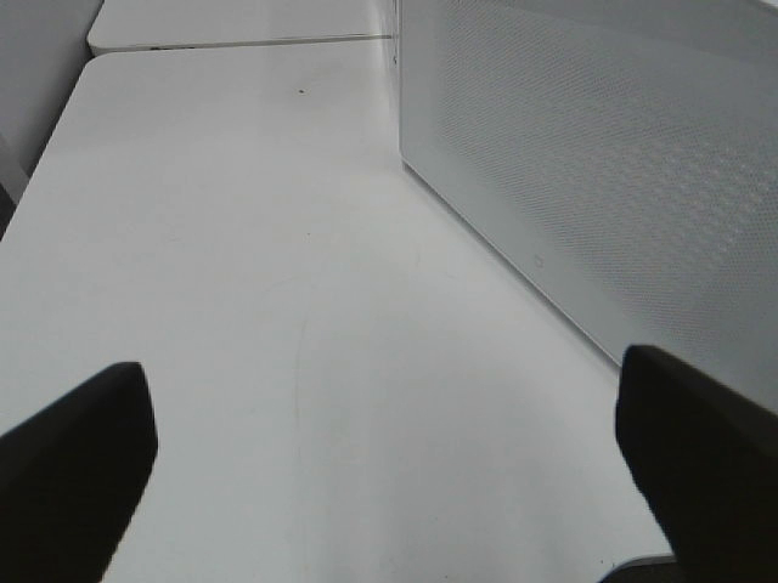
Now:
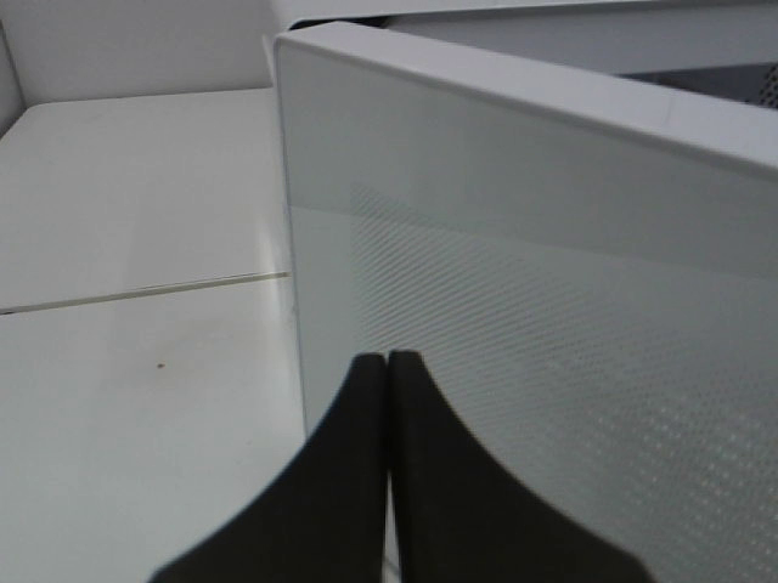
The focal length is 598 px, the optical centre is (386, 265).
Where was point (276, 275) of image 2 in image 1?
[381, 36]
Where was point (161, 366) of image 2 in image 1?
[301, 91]
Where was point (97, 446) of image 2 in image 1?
[265, 135]
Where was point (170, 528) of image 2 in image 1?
[314, 181]
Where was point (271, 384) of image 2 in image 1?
[377, 110]
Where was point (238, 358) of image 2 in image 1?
[354, 92]
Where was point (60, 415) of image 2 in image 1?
[239, 115]
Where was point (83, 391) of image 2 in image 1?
[251, 103]
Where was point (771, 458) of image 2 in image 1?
[617, 89]
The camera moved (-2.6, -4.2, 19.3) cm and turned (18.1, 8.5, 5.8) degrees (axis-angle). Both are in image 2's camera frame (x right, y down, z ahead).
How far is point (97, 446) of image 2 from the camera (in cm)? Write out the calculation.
Same point in image 1: (265, 135)
Lens distortion: small
With the camera's turn undone = (265, 135) rotated by (-18.1, -8.5, -5.8) degrees = (168, 343)
Parallax in y = 343 - 446 = -103 px
Pixels from centre = 343 - 265 = 78 px
Depth = (focal length · move down - pixels from centre · move ahead) / parallax = (598 · (-4.2) - 78 · 19.3) / (-103) = (-2511.6 - 1505.4) / (-103) = -4017 / (-103) = 39.0 cm
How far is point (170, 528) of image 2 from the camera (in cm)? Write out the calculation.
Same point in image 1: (314, 181)
Lens distortion: small
With the camera's turn undone = (314, 181) rotated by (-18.1, -8.5, -5.8) degrees = (221, 385)
Parallax in y = 385 - 528 = -143 px
Pixels from centre = 385 - 265 = 120 px
Depth = (focal length · move down - pixels from centre · move ahead) / parallax = (598 · (-4.2) - 120 · 19.3) / (-143) = (-2511.6 - 2316) / (-143) = -4827.6 / (-143) = 33.8 cm
